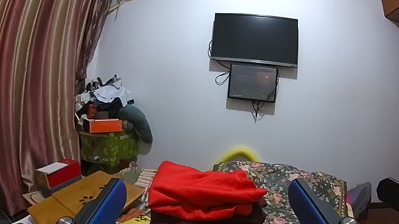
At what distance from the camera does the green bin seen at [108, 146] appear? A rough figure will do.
140 centimetres from the camera.

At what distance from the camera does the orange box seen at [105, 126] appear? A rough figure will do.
135 centimetres from the camera.

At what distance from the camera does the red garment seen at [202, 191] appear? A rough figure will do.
38 centimetres from the camera.

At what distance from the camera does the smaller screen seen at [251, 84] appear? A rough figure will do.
150 centimetres from the camera.

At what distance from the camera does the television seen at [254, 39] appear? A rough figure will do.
145 centimetres from the camera.

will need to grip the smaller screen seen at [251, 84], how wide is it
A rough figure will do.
Best guess: 38 centimetres.

